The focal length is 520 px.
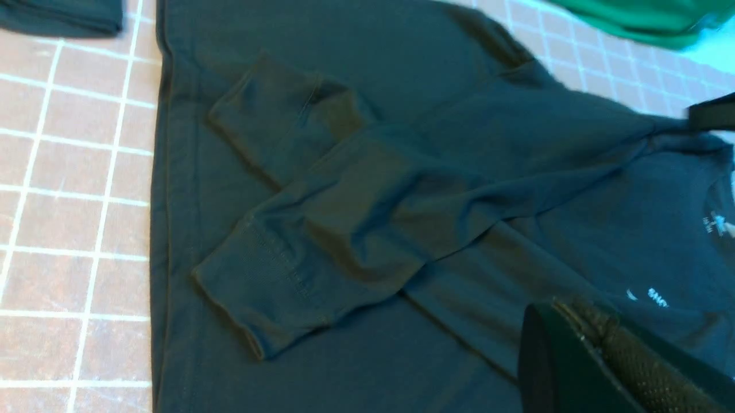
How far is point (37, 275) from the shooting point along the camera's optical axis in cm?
32.0

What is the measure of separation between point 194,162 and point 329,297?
14.2 cm

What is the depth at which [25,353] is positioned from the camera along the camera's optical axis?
302mm

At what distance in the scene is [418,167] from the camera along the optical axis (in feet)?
1.459

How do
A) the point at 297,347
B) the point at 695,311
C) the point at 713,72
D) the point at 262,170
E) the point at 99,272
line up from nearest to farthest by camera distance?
the point at 99,272 < the point at 297,347 < the point at 262,170 < the point at 695,311 < the point at 713,72

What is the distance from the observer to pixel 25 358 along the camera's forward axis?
301 millimetres

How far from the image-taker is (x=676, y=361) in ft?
0.307

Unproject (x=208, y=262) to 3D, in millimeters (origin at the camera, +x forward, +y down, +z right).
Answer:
(362, 34, -112)

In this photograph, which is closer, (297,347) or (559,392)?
(559,392)

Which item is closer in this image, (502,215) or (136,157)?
(136,157)

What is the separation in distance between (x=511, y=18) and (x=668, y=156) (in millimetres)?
252

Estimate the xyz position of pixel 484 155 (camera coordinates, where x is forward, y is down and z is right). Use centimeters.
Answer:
(50.6, -5.6, 11.2)

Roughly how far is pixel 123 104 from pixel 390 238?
226 mm

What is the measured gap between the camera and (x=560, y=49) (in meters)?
0.628

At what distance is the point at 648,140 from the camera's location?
61.1cm

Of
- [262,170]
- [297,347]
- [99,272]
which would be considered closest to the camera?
[99,272]

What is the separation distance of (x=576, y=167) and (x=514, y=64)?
0.424 feet

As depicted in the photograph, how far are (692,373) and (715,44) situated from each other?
0.894 m

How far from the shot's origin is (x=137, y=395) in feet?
1.039

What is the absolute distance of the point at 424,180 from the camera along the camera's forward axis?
44.7 centimetres

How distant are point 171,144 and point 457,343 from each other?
10.53 inches

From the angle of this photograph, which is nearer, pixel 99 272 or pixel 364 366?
pixel 99 272

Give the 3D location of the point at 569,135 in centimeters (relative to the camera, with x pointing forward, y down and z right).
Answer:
(56.4, -8.4, 21.7)
